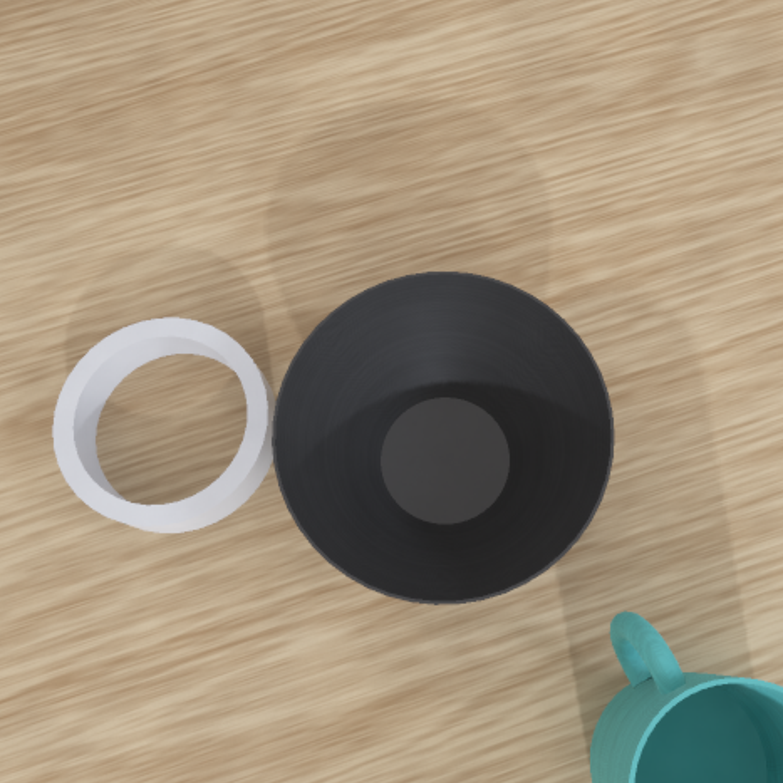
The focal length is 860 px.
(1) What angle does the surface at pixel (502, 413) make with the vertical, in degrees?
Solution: 38
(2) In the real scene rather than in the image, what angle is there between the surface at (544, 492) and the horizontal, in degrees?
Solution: 56
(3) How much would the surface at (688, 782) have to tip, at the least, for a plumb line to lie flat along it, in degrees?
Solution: 90
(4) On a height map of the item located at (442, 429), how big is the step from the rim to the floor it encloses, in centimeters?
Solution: 6
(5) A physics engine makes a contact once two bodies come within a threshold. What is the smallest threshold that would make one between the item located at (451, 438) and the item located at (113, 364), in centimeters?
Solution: 3
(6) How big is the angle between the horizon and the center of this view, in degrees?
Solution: 73
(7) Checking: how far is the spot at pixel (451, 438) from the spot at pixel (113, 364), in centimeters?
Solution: 16
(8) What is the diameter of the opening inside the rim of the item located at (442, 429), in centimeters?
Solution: 13
